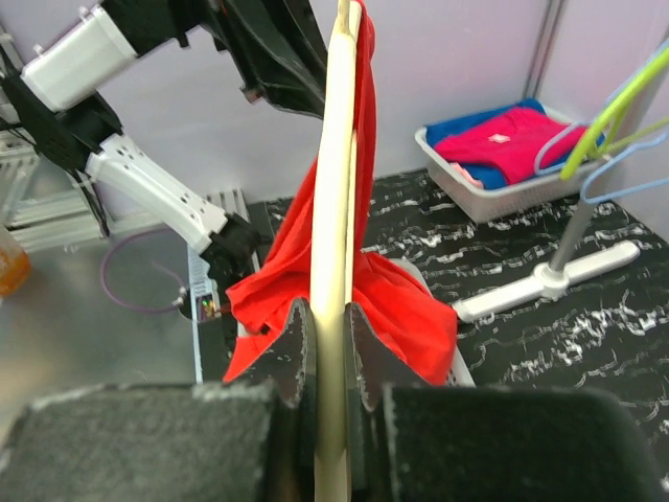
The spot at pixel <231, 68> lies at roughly 77 cm from the camera.
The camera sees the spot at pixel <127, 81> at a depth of 73 cm.
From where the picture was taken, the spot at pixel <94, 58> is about 43 cm away.
